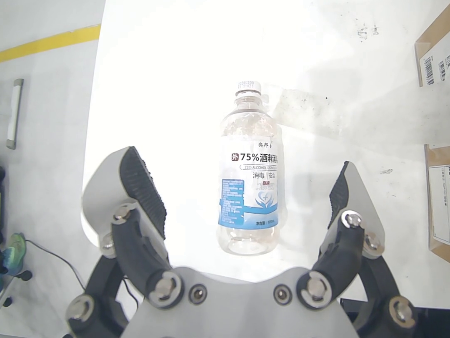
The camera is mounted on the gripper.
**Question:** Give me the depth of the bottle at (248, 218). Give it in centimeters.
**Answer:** 18.4cm

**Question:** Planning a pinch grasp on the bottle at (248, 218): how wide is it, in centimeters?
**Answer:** 5.8cm

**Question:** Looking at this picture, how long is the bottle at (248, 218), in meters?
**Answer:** 0.177m

